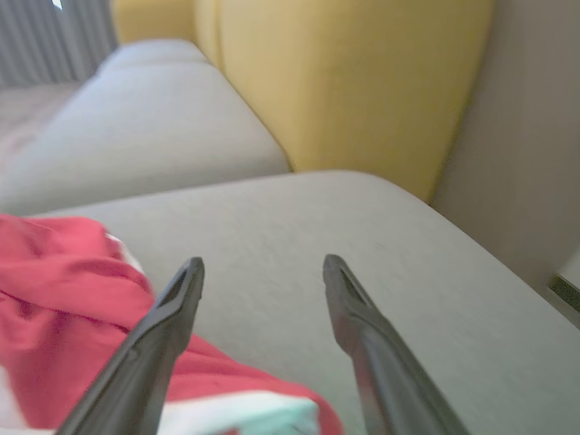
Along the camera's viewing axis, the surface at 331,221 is 34.3 centimeters out.
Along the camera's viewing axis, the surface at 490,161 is 58.3 centimeters out.
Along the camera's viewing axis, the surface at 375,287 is 26.0 centimeters out.
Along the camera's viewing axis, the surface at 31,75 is 266.7 centimeters out.
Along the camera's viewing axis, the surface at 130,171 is 51.1 centimeters out.
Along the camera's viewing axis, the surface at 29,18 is 247.1 centimeters out.
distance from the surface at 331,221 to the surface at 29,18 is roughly 365.1 centimeters
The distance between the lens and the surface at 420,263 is 29.3 centimeters.
